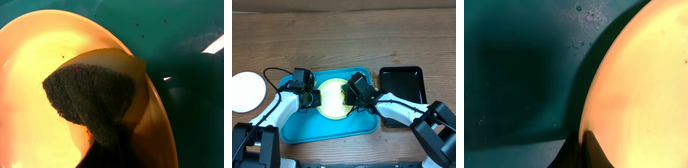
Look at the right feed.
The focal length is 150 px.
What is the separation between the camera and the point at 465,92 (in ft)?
0.28

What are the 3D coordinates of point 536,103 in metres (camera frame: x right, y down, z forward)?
(-0.024, 0.012, 0.092)

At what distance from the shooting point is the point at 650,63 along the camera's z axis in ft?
0.32

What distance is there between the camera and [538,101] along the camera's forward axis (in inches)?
3.62

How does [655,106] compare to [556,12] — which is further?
[655,106]

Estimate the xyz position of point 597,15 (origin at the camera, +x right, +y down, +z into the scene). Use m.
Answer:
(0.013, -0.040, 0.087)

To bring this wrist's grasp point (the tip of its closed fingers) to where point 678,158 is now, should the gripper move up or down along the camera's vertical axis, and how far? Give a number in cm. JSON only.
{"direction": "down", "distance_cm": 2.7}

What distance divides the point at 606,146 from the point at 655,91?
0.168 ft

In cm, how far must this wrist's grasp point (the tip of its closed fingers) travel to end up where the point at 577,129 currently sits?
0.6

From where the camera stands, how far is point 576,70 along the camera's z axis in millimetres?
92

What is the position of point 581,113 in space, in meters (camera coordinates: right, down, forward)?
(0.003, 0.019, 0.097)

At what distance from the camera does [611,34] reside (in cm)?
8.9

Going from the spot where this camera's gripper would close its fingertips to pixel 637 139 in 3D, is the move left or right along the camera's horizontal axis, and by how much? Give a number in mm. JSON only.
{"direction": "right", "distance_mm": 42}

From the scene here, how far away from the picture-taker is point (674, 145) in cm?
11.5

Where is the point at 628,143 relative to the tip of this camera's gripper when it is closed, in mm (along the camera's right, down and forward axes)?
(35, 9, 12)

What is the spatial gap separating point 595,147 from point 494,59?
0.228 ft

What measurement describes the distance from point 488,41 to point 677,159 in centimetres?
15.9

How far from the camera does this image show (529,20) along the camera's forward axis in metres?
0.08

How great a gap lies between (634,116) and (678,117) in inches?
1.46

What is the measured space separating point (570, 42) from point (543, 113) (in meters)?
0.05

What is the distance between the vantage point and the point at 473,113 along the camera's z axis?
0.09 metres

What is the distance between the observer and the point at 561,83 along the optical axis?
0.301 ft

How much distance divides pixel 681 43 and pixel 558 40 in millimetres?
80

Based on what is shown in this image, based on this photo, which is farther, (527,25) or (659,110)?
(659,110)

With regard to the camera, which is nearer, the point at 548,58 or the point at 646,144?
the point at 548,58
